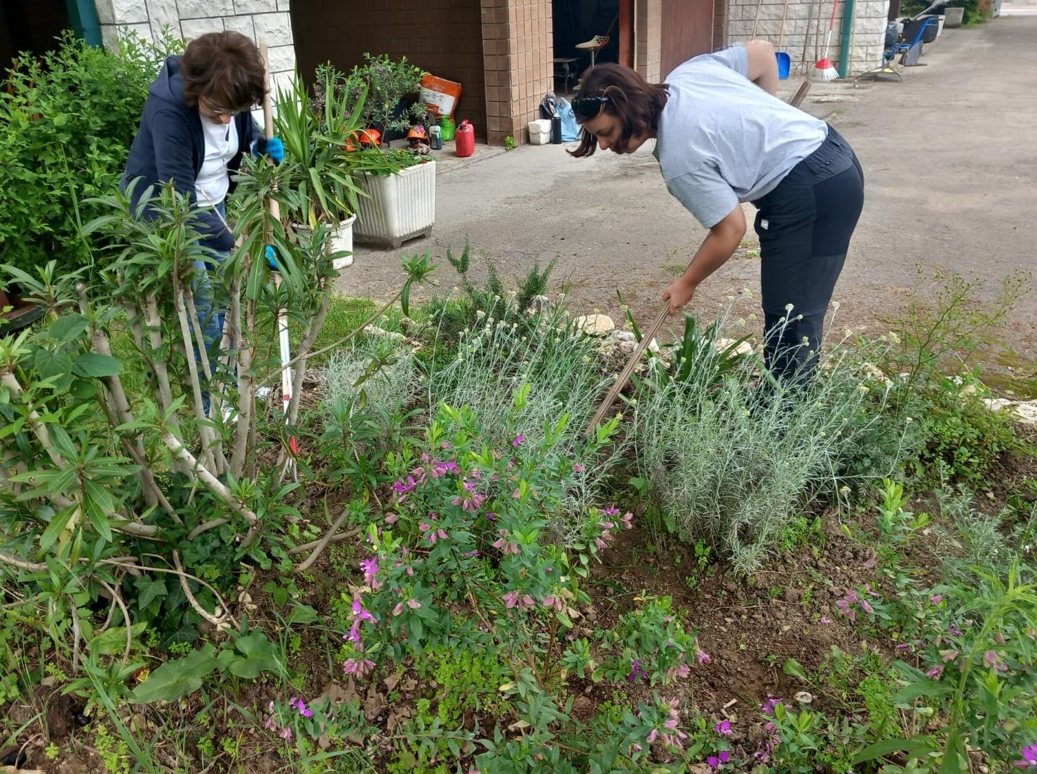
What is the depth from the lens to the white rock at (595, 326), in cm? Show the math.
Edges: (576, 324), (614, 324)
Actual span across the view ~ 18.8 cm
Span in the image = 614 - 576 = 38 px
Focal length ~ 830 px
Depth = focal length * actual span / span in the image = 830 * 18.8 / 38 = 410.6 cm
